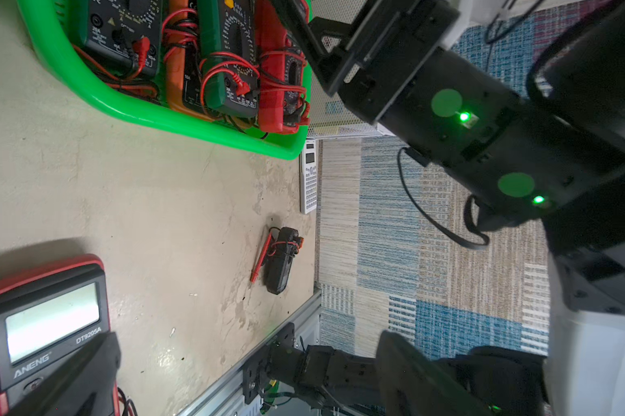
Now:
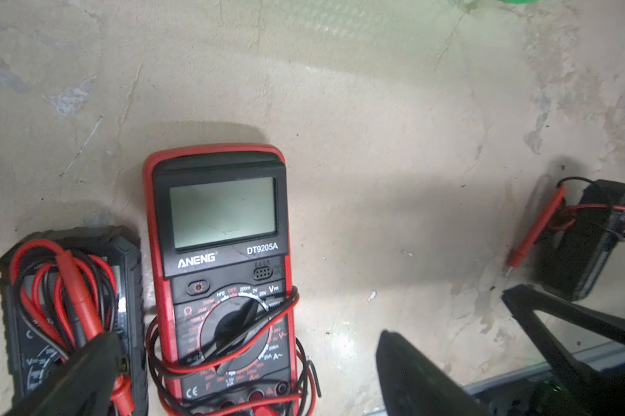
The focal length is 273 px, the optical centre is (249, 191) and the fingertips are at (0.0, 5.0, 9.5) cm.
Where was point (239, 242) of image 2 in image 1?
[69, 337]
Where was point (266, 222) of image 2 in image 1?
[91, 315]
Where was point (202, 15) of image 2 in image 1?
[25, 161]
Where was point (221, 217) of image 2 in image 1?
[52, 326]
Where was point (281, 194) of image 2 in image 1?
[102, 291]
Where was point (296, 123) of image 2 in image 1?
[110, 228]
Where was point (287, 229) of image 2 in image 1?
[107, 314]
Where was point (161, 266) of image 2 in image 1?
out of view
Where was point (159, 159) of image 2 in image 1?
out of view
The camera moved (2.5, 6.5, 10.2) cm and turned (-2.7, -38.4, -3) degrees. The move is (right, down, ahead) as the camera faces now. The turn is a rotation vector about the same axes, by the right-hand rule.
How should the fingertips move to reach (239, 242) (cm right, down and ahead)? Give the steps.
Same point in image 1: (69, 337)
Lens distortion: small, but non-square pixels can throw off triangulation
Estimated depth ≈ 16.0 cm
Right of the camera ≈ -0.6 cm
Down from the camera ≈ 2.8 cm
From the fingertips = (right, down, depth) − fingertips = (-0.6, 2.8, 16.0) − (0.0, 5.0, 9.5) = (-0.6, -2.2, 6.5) cm
If I closed now, would that point be between the fingertips? no
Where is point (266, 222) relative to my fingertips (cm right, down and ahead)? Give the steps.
Same point in image 1: (91, 315)
Lens distortion: small, but non-square pixels can throw off triangulation
Estimated depth ≈ 16.5 cm
Right of the camera = (x − centre x) × depth / focal length = (266 − 249) × 16.5 / 273 = 1.0 cm
Down from the camera = (y − centre y) × depth / focal length = (222 − 191) × 16.5 / 273 = 1.9 cm
From the fingertips = (right, down, depth) − fingertips = (1.0, 1.9, 16.5) − (0.0, 5.0, 9.5) = (1.0, -3.1, 7.0) cm
If I closed now, would that point be between the fingertips? no
